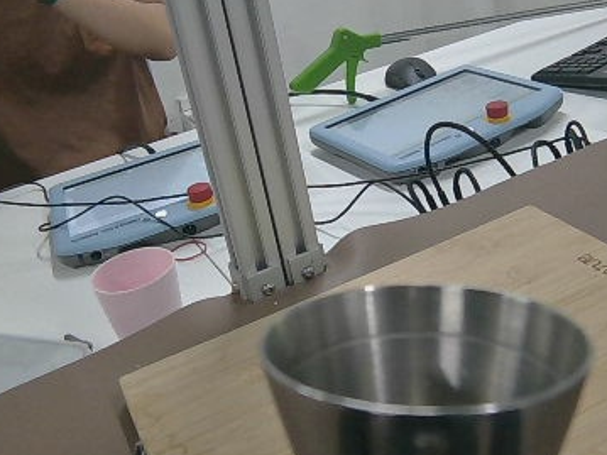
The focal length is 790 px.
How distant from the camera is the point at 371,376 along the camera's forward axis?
0.165 metres

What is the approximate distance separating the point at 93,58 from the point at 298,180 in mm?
918

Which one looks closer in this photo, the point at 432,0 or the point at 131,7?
the point at 131,7

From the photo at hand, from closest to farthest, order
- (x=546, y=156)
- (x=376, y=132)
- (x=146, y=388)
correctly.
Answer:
(x=146, y=388) → (x=546, y=156) → (x=376, y=132)

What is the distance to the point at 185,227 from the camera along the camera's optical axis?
0.921 metres

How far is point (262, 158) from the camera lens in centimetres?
54.2

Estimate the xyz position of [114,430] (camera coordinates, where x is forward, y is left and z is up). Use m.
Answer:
(0.493, 0.114, -0.123)

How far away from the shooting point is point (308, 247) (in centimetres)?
58.3

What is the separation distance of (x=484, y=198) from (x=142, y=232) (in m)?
0.423

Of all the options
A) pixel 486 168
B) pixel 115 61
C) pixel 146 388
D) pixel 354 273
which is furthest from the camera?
pixel 115 61

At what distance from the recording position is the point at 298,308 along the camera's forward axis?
0.164 meters

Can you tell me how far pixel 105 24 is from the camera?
125.5cm

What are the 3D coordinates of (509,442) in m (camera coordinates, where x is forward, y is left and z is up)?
(0.129, -0.034, -0.035)

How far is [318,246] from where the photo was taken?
586mm

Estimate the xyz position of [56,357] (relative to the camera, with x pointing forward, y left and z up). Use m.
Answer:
(0.704, 0.213, -0.112)

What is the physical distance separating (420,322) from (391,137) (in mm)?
875

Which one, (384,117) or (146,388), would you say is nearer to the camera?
(146,388)

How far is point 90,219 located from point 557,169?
0.563m

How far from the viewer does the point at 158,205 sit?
95.6cm

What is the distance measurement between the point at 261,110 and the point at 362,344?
37.8 cm

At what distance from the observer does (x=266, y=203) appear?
554mm

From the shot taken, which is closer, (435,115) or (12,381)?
(12,381)
